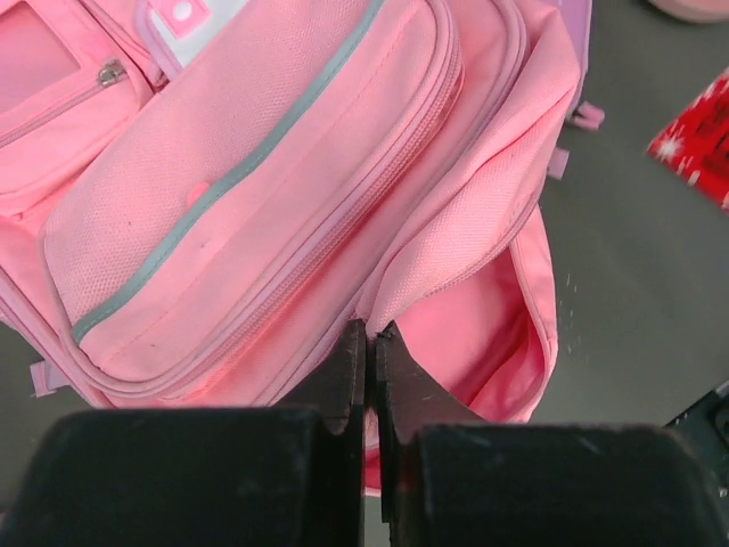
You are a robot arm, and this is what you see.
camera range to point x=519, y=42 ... 16.6 cm
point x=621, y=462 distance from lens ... 3.1 cm
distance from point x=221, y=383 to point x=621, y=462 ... 16.3 cm
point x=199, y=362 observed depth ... 16.5 cm
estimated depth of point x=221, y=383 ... 17.2 cm
